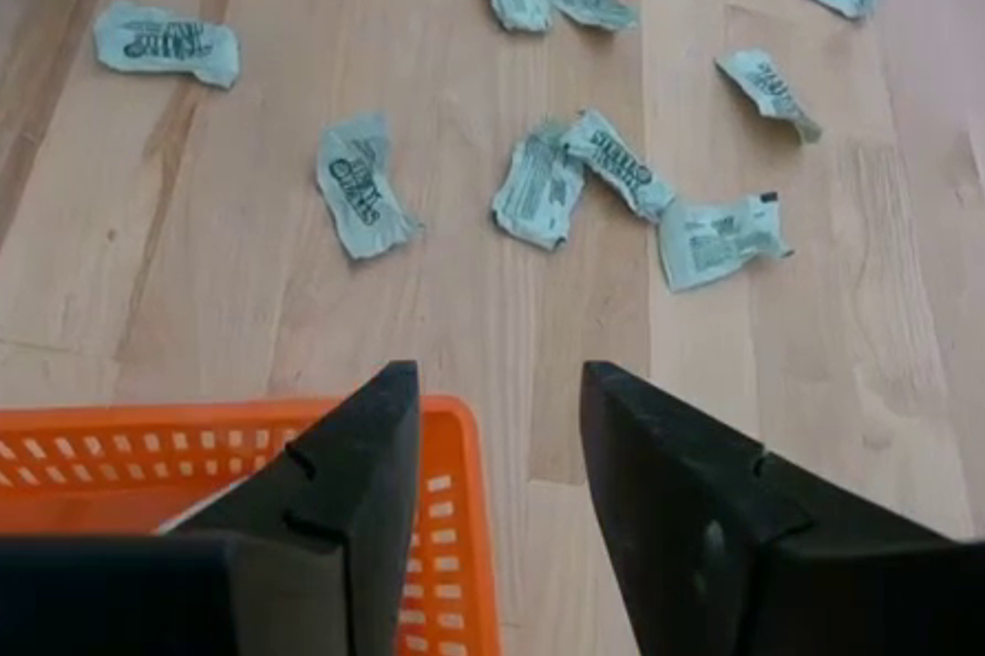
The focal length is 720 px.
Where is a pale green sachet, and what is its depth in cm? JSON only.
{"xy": [716, 237], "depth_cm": 29.7}
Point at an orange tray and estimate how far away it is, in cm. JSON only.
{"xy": [43, 471], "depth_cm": 19.2}
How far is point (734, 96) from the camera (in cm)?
34.0
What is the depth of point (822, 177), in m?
0.334
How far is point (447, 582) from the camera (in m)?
0.189
